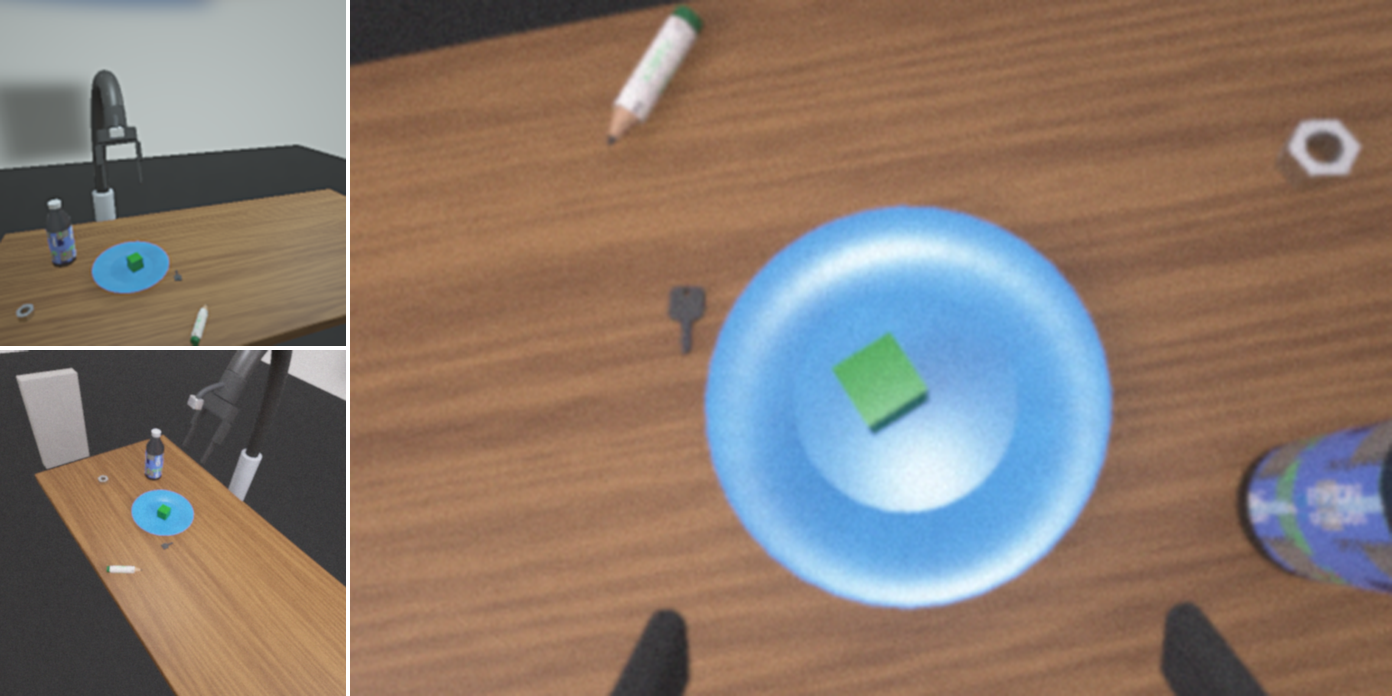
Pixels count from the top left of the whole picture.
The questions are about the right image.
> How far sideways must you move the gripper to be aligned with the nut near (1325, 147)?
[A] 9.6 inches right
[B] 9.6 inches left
[A] 9.6 inches right
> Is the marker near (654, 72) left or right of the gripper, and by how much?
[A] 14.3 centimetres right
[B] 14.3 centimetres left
[B] 14.3 centimetres left
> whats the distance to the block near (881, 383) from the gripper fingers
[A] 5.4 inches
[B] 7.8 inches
[B] 7.8 inches
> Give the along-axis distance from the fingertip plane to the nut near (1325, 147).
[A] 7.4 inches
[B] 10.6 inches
[B] 10.6 inches
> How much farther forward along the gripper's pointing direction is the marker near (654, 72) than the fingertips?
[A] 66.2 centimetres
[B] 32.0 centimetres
[B] 32.0 centimetres
